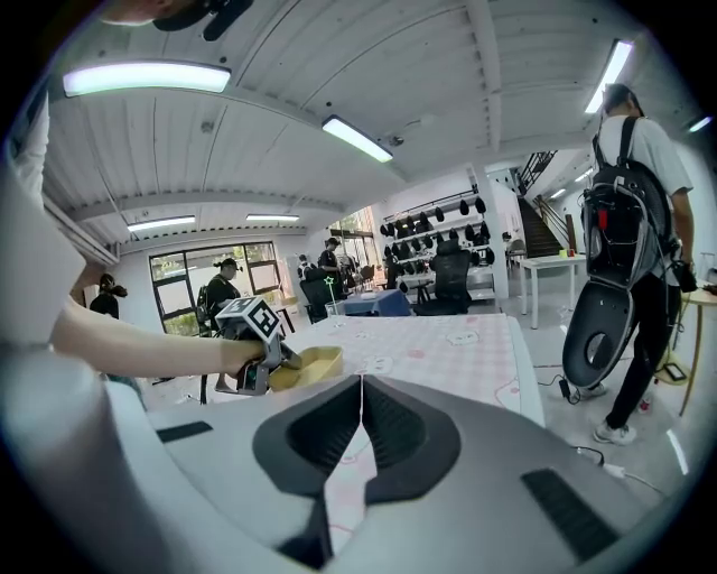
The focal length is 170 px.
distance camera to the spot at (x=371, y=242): 5.58 m
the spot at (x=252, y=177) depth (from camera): 2.23 m
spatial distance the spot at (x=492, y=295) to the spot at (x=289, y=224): 5.51 m
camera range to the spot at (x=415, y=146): 2.33 m
